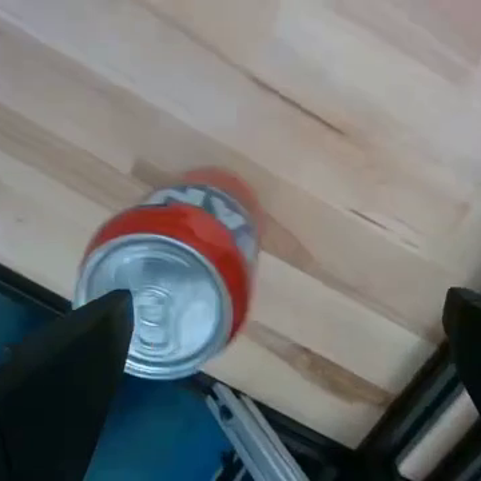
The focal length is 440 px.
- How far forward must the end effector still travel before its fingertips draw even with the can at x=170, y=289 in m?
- approx. 0.039 meters
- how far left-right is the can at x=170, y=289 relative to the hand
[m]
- left by 0.040 meters
